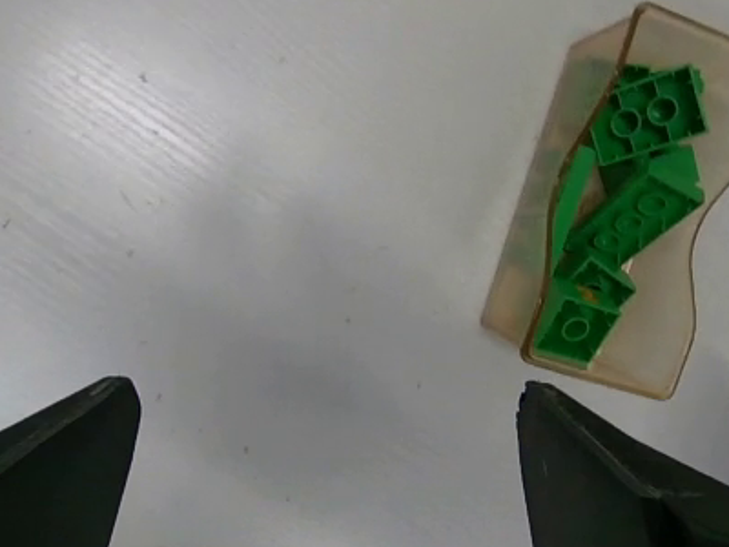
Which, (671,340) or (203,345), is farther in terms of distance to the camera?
(671,340)

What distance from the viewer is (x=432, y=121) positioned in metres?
0.360

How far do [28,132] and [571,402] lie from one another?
28.8 cm

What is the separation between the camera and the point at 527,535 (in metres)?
0.397

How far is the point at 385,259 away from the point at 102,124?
0.488 feet

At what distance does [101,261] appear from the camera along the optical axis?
33.8 centimetres

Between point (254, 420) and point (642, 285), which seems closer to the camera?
point (254, 420)

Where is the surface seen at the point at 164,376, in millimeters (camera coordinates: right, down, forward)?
(-99, 51, 349)

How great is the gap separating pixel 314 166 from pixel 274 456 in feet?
0.487

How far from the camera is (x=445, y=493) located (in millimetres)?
385

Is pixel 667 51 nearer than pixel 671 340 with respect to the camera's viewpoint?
Yes

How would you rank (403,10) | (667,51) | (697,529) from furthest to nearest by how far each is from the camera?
1. (403,10)
2. (667,51)
3. (697,529)

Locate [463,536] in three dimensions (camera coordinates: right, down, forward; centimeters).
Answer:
(5.5, 14.6, 39.0)

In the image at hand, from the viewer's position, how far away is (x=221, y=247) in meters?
0.348

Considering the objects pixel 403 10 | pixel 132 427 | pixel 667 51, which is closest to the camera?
pixel 132 427

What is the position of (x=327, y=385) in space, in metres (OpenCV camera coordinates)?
(-0.019, 0.058, 0.365)

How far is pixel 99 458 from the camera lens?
0.416 ft

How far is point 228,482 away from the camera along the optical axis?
1.185ft

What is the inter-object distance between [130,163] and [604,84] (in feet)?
0.714

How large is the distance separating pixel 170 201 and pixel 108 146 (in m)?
0.037

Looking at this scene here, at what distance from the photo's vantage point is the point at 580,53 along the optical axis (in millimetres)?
359

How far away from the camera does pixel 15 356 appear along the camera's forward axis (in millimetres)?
335

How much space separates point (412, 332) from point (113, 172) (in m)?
0.166
